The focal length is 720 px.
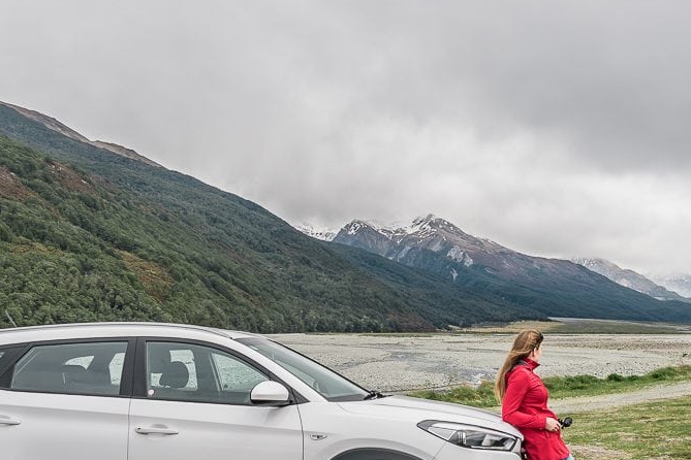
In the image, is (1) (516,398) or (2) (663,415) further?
(2) (663,415)

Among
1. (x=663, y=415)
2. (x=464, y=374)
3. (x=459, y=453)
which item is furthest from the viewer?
(x=464, y=374)

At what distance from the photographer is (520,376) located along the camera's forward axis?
603 cm

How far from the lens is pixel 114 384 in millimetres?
6030

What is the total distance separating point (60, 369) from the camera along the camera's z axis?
6170 mm

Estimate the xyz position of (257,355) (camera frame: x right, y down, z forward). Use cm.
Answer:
(-68, 102, 602)

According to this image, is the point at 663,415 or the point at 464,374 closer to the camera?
the point at 663,415

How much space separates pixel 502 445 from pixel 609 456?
714cm

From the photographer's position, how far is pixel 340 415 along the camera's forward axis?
5633 mm

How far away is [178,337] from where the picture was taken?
6.16 meters

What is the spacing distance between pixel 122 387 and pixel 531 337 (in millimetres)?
3364

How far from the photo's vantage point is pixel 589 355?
75.7m

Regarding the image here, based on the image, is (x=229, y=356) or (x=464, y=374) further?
(x=464, y=374)

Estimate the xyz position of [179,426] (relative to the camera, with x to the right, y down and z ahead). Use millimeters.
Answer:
(-1229, 1493, 5730)

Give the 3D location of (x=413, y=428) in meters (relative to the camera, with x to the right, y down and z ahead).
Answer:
(0.54, 1.52, 5.51)

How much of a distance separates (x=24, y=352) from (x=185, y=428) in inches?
62.3

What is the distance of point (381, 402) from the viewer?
592 centimetres

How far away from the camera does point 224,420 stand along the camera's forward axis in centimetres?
569

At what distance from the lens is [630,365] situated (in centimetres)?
5920

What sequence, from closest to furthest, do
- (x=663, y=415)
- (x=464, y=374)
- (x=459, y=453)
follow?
(x=459, y=453), (x=663, y=415), (x=464, y=374)

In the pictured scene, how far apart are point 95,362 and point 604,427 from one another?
12.7 m

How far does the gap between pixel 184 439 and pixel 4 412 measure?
1.46m

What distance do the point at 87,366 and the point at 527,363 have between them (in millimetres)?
3620
